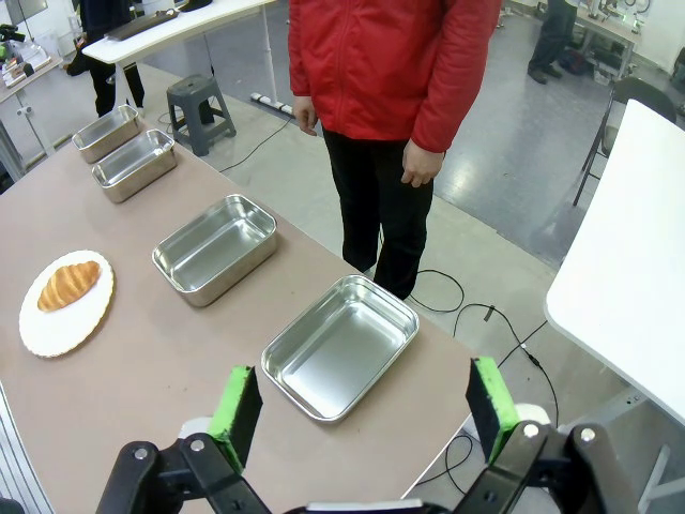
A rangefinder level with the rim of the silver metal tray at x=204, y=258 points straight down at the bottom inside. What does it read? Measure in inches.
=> 1.9
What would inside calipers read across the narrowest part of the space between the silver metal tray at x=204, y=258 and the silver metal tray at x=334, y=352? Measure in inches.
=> 4.9
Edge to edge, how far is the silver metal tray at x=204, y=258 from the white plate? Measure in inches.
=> 3.8
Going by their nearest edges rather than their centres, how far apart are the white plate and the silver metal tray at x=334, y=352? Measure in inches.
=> 11.8
